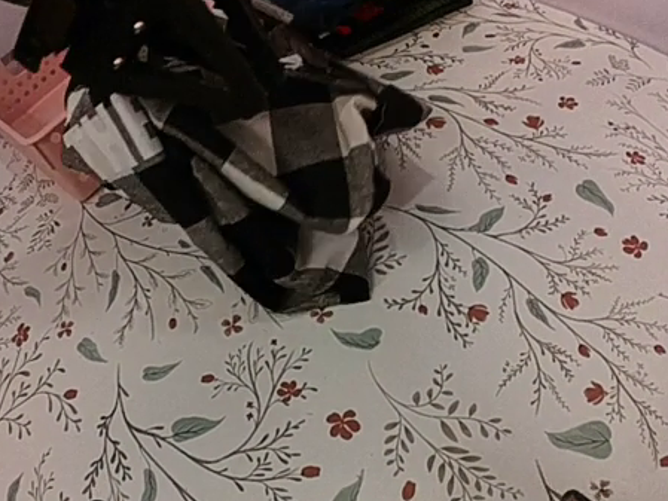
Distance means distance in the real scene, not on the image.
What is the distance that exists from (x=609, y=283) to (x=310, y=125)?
18.9 cm

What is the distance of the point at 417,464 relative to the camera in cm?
22.5

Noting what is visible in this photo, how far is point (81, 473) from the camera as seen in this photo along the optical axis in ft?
0.829

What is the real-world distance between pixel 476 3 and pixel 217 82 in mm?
393

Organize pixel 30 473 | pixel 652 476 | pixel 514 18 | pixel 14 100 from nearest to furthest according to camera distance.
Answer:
1. pixel 652 476
2. pixel 30 473
3. pixel 514 18
4. pixel 14 100

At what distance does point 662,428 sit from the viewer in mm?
205

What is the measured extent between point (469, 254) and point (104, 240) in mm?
270

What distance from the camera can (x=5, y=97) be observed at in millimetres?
520

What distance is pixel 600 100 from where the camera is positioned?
35.3cm

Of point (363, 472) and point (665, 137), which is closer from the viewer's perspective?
point (363, 472)

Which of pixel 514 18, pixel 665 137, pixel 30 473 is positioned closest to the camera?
pixel 30 473

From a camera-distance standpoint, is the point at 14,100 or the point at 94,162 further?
the point at 14,100

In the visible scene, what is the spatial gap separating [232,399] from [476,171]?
0.213 meters

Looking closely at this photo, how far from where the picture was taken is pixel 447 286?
28.3cm

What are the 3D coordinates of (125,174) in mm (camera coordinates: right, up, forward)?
(-100, 37, 228)

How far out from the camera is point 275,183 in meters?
0.248

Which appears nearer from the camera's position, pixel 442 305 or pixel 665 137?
pixel 442 305

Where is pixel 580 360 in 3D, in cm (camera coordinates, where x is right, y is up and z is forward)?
(12.8, -5.6, 23.8)

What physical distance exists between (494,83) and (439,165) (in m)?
0.109

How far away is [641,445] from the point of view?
20.3 cm

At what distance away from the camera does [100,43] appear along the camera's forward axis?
0.187 meters

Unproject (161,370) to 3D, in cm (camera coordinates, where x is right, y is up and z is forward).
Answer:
(-10.3, -7.2, 28.6)

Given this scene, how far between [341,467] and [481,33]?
398mm
